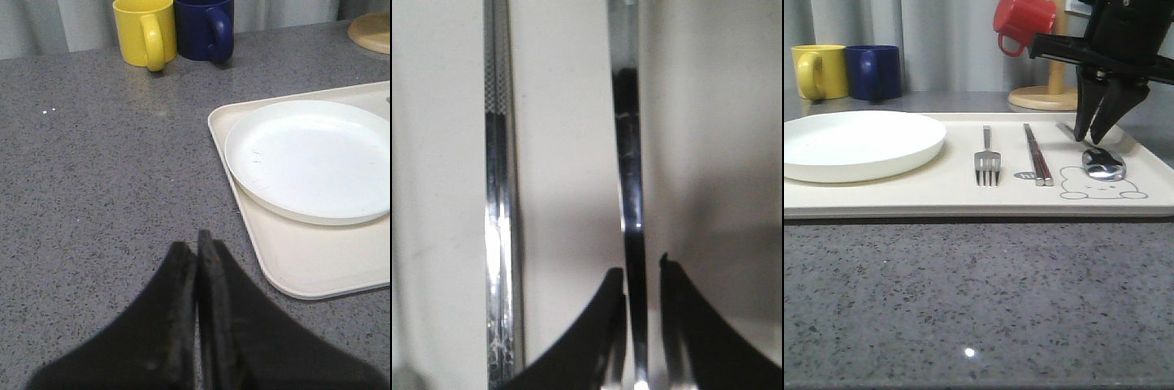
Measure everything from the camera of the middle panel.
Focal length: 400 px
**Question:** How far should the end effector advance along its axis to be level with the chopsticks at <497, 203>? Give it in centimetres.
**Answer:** 3.1 cm more.

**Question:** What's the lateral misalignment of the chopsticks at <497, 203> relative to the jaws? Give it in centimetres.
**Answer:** Should be 5.2 cm to the left.

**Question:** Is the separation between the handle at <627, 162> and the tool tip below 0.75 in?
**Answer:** No.

